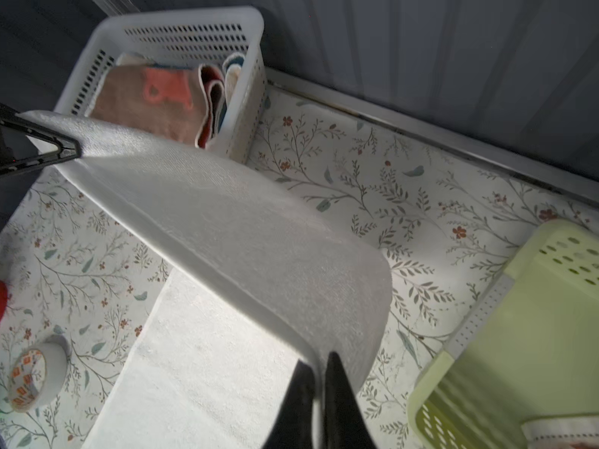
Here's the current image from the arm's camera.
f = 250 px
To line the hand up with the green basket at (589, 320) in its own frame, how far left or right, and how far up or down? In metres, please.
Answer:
Shift 0.269 m to the right and 0.109 m down.
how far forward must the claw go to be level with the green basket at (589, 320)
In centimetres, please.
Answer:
Something like 12.0 cm.
